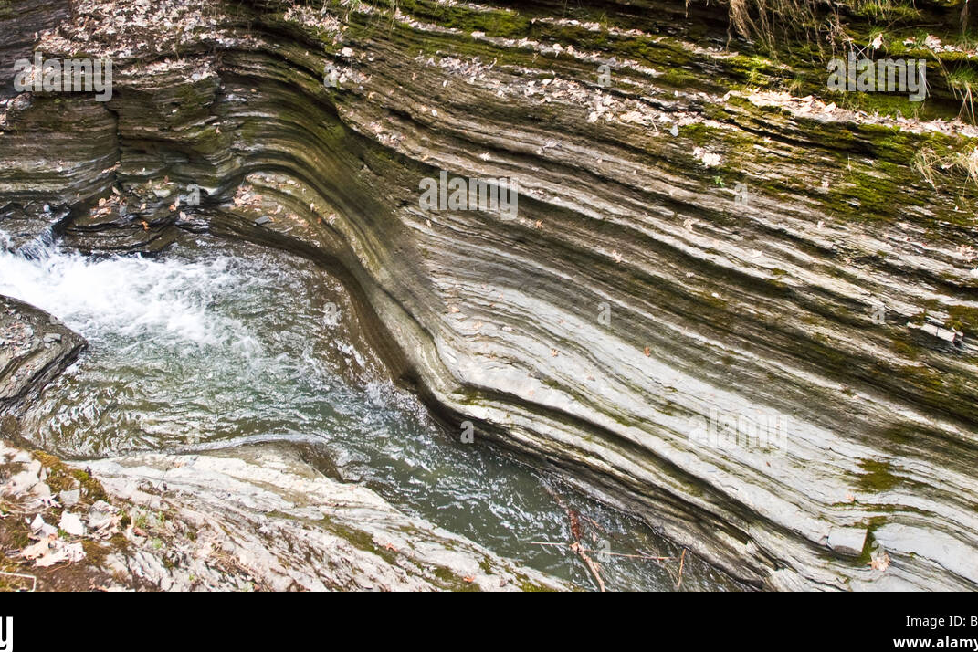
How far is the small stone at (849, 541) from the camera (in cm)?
405.9
